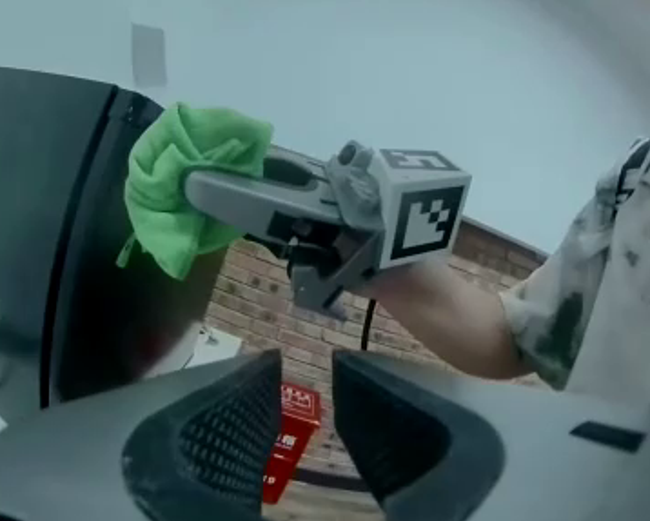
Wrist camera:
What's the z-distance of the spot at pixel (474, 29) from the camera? 94.2 centimeters
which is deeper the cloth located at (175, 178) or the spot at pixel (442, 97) The spot at pixel (442, 97)
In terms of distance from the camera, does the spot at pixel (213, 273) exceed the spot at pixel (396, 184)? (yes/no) Yes
